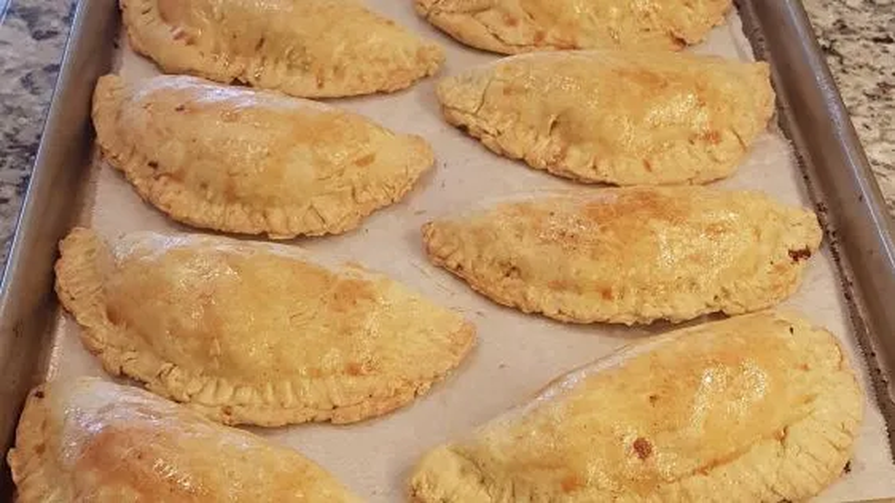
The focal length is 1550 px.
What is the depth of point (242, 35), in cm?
73.8
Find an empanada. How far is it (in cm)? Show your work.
Position in the image: (254, 328)
Edge pixels: (56, 290), (457, 363)
Apparent span = √((457 − 56)² + (363 − 290)²) = 408 px
True span ≈ 16.5 cm
Distance from the camera = focal length × true span ÷ apparent span = 1550 × 16.5 ÷ 408 = 62.7 cm
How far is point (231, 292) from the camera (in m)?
0.626
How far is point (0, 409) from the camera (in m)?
0.597
